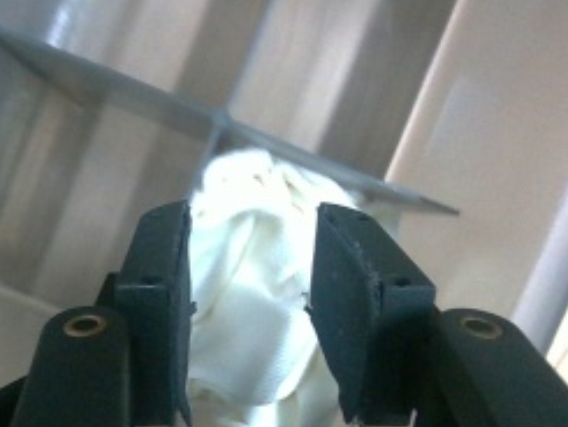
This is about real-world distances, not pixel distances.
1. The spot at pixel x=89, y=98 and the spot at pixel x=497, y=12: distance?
119 mm
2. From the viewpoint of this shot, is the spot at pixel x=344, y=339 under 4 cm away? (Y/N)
N
